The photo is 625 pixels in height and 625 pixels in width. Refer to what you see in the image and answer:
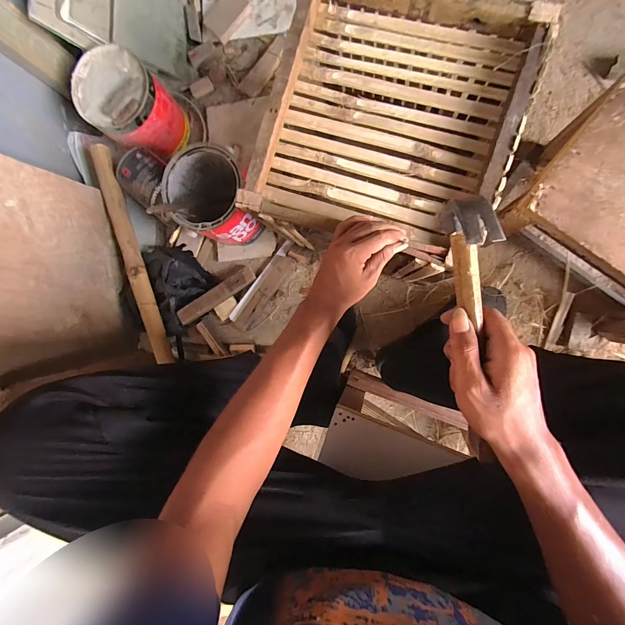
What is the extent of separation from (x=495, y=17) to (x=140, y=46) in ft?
2.249

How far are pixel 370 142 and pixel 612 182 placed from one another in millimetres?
308

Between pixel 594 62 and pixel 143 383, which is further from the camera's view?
pixel 594 62

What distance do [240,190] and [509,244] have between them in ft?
1.771

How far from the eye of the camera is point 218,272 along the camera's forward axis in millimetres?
725

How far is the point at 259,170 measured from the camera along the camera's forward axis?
16.56 inches

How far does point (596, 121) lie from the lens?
0.394m

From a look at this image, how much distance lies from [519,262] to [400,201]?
0.350m

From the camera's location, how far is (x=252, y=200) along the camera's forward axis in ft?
1.360

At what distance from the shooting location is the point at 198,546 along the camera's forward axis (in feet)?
0.775

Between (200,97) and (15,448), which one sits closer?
(15,448)

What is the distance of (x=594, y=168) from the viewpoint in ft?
1.305

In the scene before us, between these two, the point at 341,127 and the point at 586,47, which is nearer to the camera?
the point at 341,127

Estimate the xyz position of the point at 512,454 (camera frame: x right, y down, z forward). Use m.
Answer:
(0.166, 0.118, 0.258)

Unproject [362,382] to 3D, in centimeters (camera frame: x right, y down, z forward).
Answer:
(9.8, 13.6, 60.6)

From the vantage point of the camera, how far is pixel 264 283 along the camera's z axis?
67.9 centimetres

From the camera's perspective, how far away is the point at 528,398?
0.255 m

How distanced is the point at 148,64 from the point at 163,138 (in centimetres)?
17.1

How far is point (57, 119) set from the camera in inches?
26.41

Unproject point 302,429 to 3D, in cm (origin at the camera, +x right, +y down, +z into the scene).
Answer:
(-2.5, 28.0, 74.2)

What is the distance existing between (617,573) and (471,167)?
16.73 inches

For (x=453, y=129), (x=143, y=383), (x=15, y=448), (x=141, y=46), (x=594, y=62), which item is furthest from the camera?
(x=141, y=46)

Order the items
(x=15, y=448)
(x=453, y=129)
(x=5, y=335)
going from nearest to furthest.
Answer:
1. (x=15, y=448)
2. (x=453, y=129)
3. (x=5, y=335)
